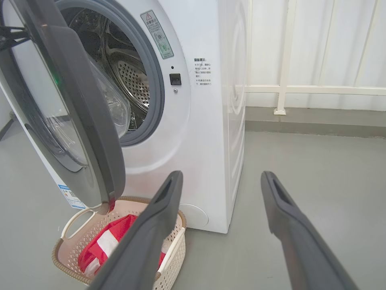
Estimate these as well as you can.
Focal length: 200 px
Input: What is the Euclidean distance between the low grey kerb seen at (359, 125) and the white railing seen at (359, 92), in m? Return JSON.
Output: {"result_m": 0.185}
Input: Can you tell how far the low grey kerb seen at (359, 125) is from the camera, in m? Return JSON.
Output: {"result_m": 0.999}
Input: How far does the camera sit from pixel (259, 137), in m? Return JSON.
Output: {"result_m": 1.082}
